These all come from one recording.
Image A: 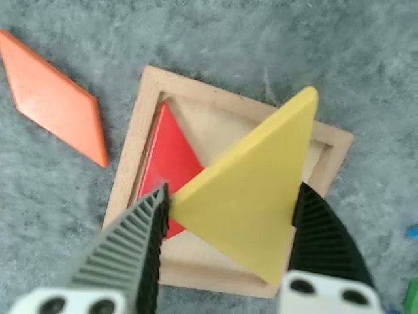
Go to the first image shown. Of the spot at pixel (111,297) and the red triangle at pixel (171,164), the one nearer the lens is the spot at pixel (111,297).
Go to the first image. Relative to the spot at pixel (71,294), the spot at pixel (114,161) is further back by 89 mm.
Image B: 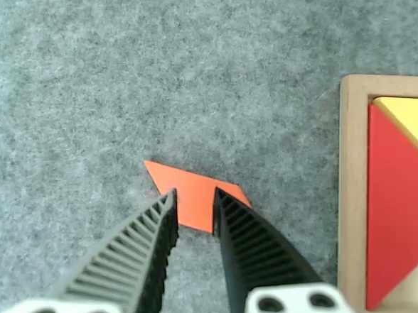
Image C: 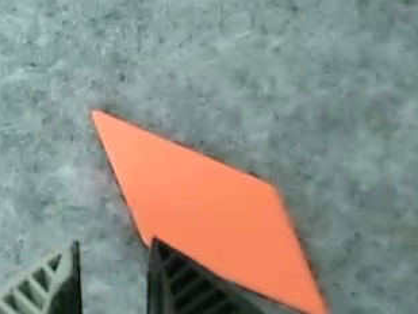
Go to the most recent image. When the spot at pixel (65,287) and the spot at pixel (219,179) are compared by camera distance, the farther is the spot at pixel (219,179).
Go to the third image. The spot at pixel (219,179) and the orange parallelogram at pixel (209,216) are 9 mm apart.
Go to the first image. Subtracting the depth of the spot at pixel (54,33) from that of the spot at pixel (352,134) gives 31 mm.
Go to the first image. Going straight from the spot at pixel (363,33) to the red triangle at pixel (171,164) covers 122 mm.
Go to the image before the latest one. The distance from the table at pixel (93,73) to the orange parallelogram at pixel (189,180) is 71 mm.
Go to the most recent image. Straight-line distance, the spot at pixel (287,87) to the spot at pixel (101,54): 45 mm.
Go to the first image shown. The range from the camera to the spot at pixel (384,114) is 170 mm.
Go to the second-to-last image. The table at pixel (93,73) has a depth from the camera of 158 mm.
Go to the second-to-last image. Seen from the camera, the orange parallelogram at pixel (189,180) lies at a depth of 143 mm.
